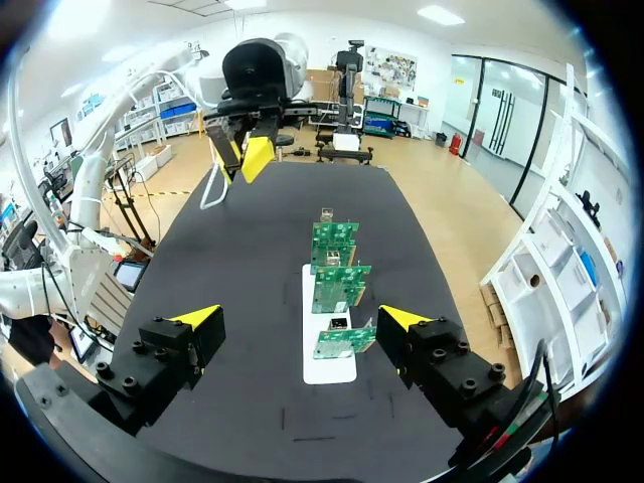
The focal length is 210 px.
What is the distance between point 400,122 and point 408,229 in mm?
4173

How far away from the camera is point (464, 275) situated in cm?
131.8

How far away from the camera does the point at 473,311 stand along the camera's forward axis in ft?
3.549

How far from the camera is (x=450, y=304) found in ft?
1.150

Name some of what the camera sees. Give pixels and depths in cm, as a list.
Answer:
- boards (336,283): 25.9 cm

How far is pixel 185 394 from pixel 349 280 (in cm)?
31.0

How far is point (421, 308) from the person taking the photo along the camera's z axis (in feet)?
1.148

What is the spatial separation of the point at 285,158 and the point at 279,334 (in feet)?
8.608

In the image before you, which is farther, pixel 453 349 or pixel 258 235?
pixel 258 235

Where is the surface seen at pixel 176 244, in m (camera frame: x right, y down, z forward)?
(-0.322, 0.023, 0.450)

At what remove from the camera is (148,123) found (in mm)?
2317

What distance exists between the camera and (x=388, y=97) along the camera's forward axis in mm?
3453

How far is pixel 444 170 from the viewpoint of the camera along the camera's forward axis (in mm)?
2690

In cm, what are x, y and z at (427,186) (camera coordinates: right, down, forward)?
(144.3, -58.4, 225.4)

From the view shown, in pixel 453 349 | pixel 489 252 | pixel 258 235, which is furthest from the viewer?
pixel 489 252

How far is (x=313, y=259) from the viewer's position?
0.342 meters

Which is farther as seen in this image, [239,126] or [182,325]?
[239,126]

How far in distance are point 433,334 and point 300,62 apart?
0.345m
